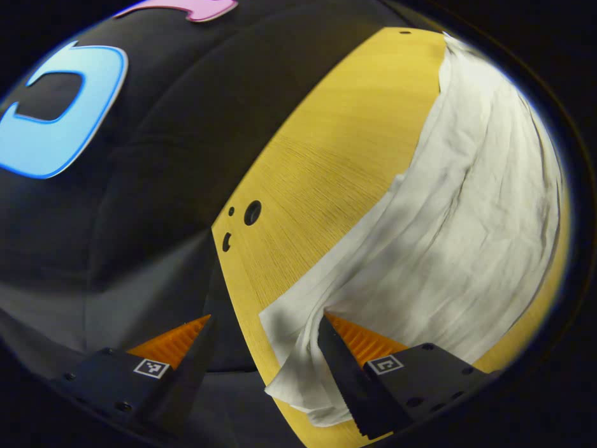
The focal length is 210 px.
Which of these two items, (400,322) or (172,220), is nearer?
(400,322)

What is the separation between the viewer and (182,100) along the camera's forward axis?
0.253m

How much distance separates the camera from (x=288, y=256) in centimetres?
28.6

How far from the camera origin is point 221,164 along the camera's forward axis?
16.52 inches

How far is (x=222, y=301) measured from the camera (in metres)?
0.516

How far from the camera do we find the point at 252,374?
403mm

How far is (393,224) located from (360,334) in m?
0.124

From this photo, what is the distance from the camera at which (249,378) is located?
1.249 feet

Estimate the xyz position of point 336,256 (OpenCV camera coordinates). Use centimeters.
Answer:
(4.4, 4.1, 22.6)

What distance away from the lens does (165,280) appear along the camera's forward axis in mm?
427

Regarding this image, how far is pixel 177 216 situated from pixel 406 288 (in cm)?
47.3

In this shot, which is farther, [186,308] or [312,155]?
[186,308]

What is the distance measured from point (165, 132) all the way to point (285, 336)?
41.9 cm

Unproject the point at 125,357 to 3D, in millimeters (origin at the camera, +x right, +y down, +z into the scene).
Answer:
(-76, 72, 47)

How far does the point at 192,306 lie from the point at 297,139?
54.7 centimetres

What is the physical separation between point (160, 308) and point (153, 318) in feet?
0.133

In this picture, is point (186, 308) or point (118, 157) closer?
point (118, 157)

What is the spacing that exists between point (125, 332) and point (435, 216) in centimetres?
68.4

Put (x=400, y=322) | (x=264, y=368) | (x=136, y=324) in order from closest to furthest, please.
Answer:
1. (x=400, y=322)
2. (x=264, y=368)
3. (x=136, y=324)

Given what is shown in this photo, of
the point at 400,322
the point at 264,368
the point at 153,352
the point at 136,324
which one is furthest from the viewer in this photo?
the point at 136,324

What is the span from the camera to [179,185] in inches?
14.83

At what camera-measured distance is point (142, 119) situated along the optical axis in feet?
0.728

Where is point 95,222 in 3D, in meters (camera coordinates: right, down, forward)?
(-0.409, -0.006, 0.260)
